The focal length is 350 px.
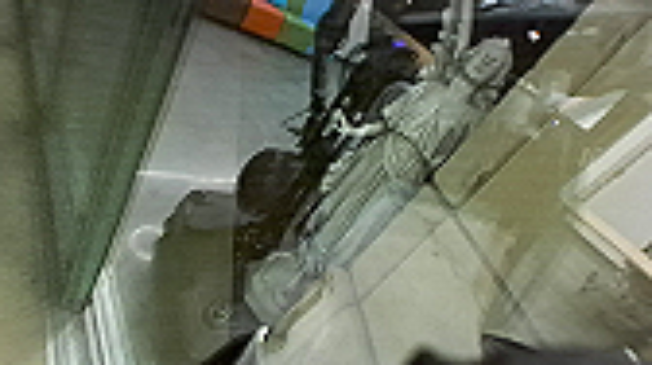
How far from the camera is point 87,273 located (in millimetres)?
927

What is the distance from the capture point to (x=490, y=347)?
0.865ft

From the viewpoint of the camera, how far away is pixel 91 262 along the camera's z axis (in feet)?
2.946

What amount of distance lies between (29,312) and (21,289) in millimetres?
83

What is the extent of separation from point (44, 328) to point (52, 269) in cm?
17.7

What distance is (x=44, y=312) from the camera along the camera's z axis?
3.450 feet

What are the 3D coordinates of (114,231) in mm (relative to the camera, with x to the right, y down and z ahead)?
(-510, 118, 849)

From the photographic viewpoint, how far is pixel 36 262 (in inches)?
44.55

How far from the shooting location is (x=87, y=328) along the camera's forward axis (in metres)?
1.054

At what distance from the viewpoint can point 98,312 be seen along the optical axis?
1.063 metres

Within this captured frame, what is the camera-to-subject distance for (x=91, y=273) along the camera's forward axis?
92.8cm

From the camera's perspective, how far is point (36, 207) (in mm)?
1247

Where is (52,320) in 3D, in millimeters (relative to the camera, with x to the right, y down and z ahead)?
(-814, 412, 1044)

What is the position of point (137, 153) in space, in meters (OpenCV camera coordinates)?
(-0.368, -0.057, 0.689)
